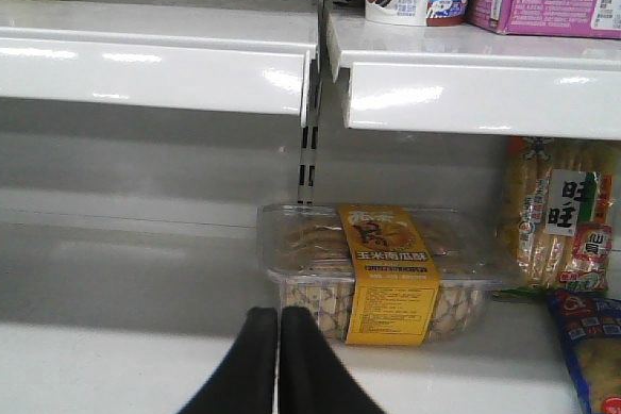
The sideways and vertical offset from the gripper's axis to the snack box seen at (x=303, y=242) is 2.8 centimetres to the right and 14.1 centimetres down.
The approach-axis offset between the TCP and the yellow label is 30.1 centimetres.
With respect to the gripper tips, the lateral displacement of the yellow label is 10.6 centimetres to the right.
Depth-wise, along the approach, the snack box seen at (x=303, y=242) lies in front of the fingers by 36.8 centimetres.
